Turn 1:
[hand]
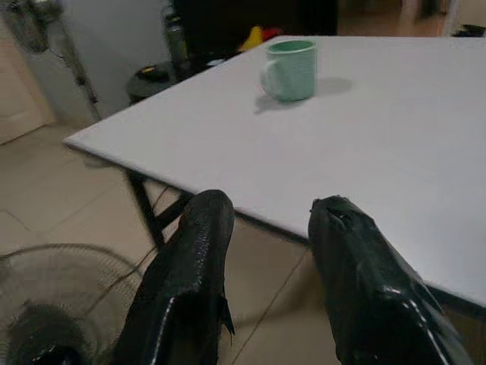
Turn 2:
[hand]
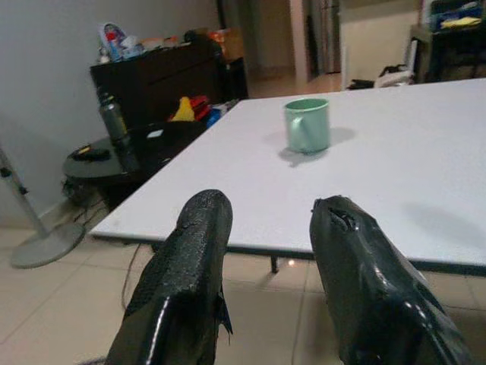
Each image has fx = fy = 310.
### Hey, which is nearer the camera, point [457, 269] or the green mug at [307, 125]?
Point [457, 269].

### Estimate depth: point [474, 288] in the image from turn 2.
Approx. 991 mm.

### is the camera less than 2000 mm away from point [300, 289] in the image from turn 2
Yes.

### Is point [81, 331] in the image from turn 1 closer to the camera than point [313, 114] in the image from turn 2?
No.

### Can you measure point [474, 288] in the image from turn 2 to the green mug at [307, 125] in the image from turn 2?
Approx. 903 mm.

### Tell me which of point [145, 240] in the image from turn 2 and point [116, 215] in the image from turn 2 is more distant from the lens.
Point [116, 215] in the image from turn 2.

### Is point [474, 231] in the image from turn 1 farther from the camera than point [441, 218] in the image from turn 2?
No.

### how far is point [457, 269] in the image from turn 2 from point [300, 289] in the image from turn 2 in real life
Approx. 875 mm.

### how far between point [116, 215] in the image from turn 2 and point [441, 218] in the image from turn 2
Approx. 426 mm.

